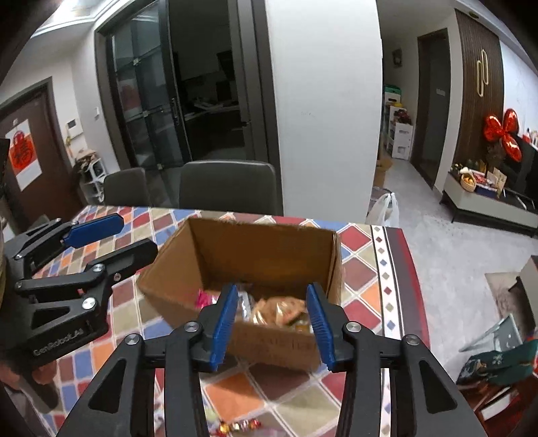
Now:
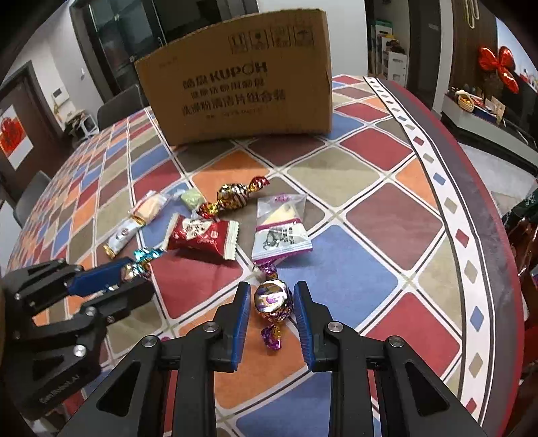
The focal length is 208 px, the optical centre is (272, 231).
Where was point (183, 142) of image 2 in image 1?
hidden
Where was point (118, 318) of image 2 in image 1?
on the gripper
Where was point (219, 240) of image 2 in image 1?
out of view
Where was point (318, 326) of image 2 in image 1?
on the gripper
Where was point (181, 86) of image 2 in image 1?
hidden
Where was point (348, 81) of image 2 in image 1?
[354, 242]
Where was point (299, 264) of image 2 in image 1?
out of view
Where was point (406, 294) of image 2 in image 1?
out of view
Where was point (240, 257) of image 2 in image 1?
out of view
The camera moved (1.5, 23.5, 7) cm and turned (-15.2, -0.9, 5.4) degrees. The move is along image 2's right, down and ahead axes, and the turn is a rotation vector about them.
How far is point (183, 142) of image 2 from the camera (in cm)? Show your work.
In image 1: hidden, so can't triangulate
Depth ≈ 25.8 cm
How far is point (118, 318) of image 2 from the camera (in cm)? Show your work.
In image 1: it moves with the camera, so can't triangulate
Depth ≈ 8.6 cm
